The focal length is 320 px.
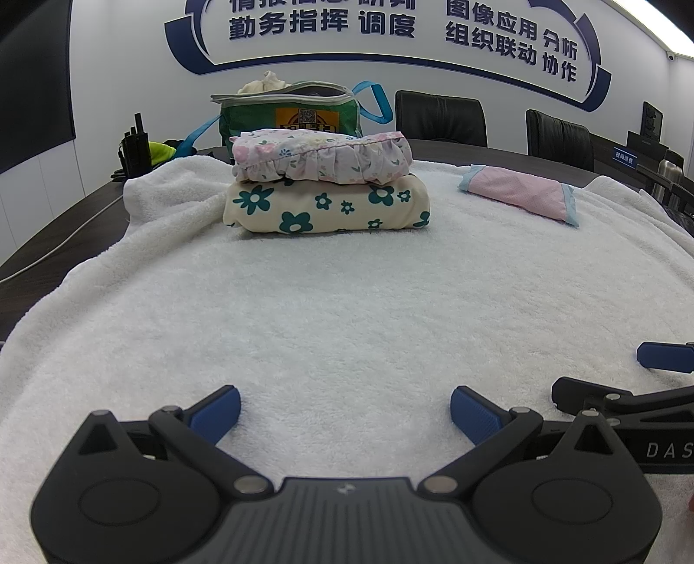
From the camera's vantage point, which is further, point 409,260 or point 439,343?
point 409,260

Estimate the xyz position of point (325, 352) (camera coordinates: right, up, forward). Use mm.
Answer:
(-12, -22, 181)

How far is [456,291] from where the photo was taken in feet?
0.754

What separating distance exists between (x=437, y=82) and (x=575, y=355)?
8.648ft

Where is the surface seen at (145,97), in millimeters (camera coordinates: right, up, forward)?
(-1662, 1772, 1804)

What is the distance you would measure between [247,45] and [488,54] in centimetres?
189.5

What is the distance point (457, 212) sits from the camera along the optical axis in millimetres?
359

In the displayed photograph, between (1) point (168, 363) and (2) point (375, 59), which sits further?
(2) point (375, 59)

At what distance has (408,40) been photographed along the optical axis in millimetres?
1765

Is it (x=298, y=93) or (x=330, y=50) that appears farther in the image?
(x=330, y=50)

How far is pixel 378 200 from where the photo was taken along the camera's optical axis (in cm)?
28.1

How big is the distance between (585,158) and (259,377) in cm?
198.7

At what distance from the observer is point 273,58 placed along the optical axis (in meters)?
1.815

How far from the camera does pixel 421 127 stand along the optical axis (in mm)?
1406

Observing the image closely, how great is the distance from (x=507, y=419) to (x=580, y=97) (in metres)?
3.474

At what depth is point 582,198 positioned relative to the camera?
0.483m

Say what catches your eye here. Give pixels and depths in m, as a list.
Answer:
- white towel (347, 304): 0.216 m

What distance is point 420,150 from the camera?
0.706 meters
